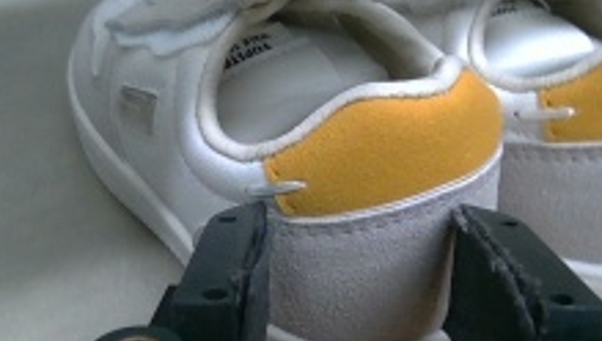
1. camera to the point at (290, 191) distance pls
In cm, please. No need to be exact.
9
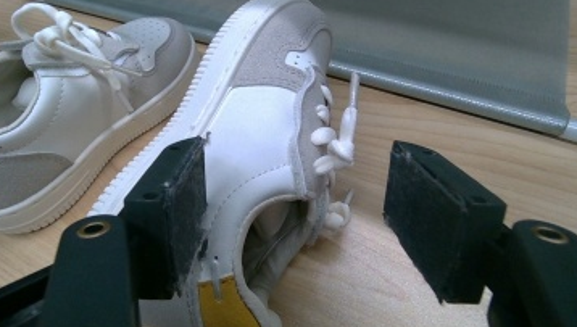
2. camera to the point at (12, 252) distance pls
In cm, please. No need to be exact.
16
